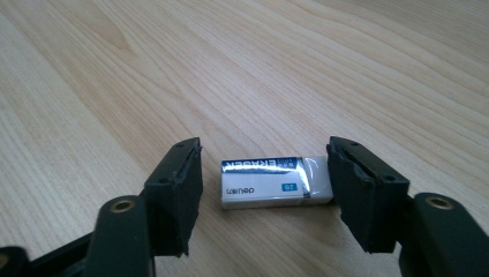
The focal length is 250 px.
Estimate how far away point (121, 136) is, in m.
0.120
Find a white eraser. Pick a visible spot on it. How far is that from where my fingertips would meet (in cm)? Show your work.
Where the fingertips would meet: at (263, 153), depth ≈ 11.2 cm
White eraser: at (277, 182), depth ≈ 10.0 cm
Forward = object depth - fingertip depth = 10.0 - 11.2 = -1.2 cm
Right of the fingertips ≈ 0.4 cm
Down from the fingertips ≈ 1.1 cm
Straight-line distance = √(forward² + right² + down²) = √((-1.2)² + 0.4² + 1.1²) = 1.7 cm
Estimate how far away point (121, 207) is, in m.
0.064
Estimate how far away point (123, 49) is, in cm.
15.2
